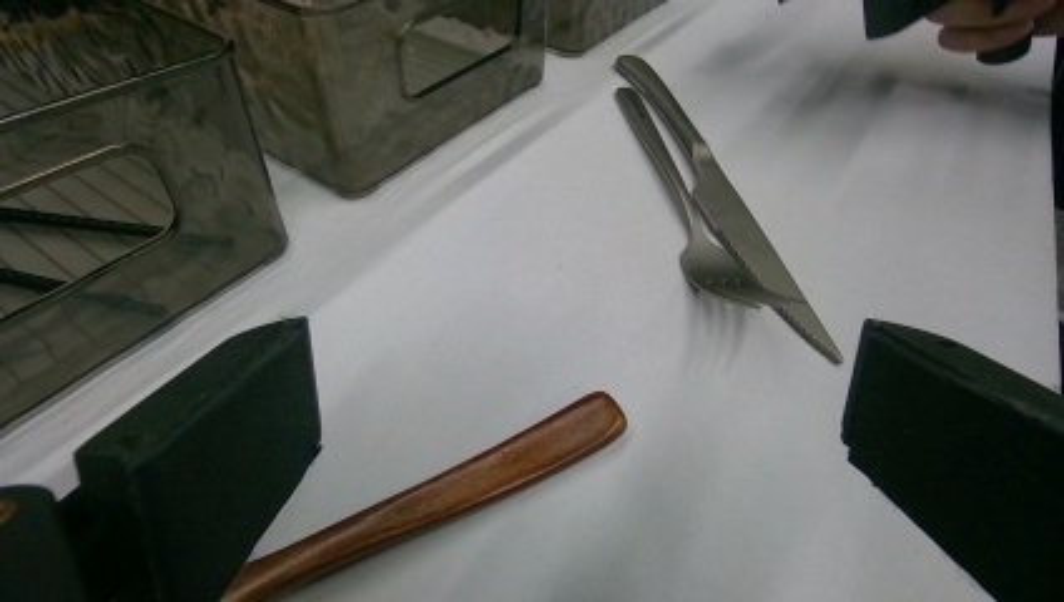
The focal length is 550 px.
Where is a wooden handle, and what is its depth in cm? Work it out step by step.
Location: (578, 432)
Endpoints: (414, 487), (431, 523)
Apparent size = sqrt((431 - 414)^2 + (523 - 487)^2) = 40 px
Actual size ≈ 1.1 cm
Depth = focal length * actual size / apparent size = 550 * 1.1 / 40 = 15.1 cm
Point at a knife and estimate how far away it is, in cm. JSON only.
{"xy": [728, 219], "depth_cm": 23.5}
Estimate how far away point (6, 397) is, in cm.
14.9
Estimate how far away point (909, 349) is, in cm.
7.5
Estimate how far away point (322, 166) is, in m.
0.227
